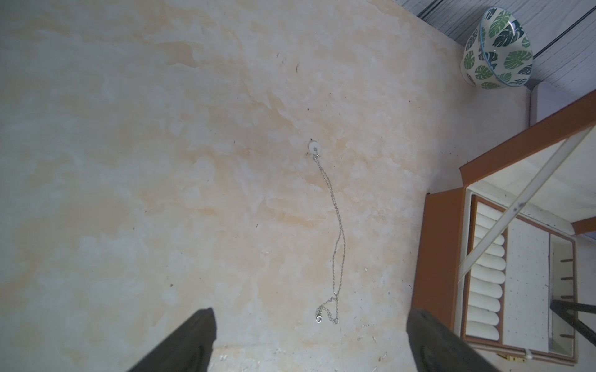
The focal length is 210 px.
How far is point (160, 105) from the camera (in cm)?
21.9
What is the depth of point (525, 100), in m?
0.408
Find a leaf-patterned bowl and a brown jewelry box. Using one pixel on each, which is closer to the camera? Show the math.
Leaf-patterned bowl: pixel (496, 49), depth ≈ 35.8 cm
Brown jewelry box: pixel (439, 251), depth ≈ 26.1 cm
Compare the depths: 26.1 < 35.8
Closer: brown jewelry box
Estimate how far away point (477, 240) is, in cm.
24.4
